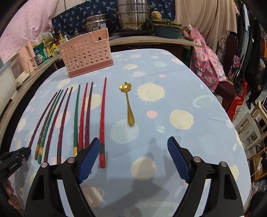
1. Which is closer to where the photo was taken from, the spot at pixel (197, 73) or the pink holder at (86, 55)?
pink holder at (86, 55)
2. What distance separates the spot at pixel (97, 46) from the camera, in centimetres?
28.2
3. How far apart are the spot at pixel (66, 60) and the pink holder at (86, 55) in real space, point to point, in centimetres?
8.7
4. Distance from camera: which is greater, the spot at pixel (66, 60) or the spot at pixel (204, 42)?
spot at pixel (204, 42)
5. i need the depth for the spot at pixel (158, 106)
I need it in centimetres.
20.0
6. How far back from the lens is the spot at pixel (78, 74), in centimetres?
33.5
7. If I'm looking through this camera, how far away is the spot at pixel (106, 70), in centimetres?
32.9
